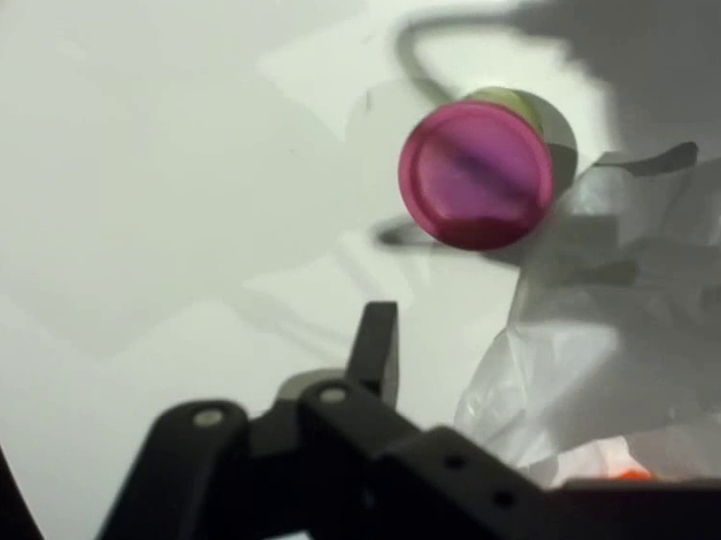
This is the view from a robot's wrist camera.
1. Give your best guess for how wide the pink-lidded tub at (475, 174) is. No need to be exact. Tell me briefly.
That'd be about 2 in.
